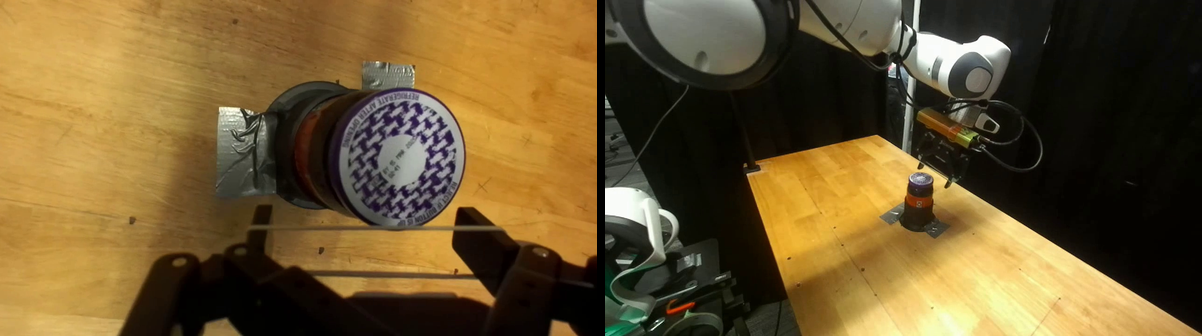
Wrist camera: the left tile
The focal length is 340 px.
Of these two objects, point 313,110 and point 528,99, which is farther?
point 528,99

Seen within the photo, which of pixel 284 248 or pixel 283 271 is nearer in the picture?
pixel 283 271

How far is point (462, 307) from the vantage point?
0.299 ft

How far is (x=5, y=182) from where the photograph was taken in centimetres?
23.8

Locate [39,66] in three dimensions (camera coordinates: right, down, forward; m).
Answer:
(-0.178, -0.071, 0.235)

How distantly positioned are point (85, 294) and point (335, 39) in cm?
27.7

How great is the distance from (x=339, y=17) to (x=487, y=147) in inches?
7.33

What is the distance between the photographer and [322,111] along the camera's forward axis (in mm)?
177

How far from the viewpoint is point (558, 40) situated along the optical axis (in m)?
0.329

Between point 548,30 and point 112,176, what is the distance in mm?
406

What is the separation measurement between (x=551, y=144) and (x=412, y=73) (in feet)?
0.555

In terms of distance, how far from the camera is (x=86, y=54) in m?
0.240

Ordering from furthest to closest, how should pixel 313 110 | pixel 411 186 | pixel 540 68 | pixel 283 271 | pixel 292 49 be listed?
1. pixel 540 68
2. pixel 292 49
3. pixel 313 110
4. pixel 411 186
5. pixel 283 271

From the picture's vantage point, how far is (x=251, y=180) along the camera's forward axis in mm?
275

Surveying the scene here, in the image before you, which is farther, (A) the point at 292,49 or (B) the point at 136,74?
(A) the point at 292,49

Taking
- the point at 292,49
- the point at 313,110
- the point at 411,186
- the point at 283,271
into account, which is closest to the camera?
the point at 283,271

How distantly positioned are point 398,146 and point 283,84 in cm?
15.5

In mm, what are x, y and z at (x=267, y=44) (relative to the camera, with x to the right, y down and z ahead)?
(-25, -98, 268)

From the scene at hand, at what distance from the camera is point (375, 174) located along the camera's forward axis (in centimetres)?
14.3

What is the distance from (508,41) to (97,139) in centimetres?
36.1

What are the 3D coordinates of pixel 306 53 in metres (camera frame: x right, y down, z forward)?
(0.005, -0.094, 0.276)

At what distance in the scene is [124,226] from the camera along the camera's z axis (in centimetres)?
25.9

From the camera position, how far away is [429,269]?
0.328 meters
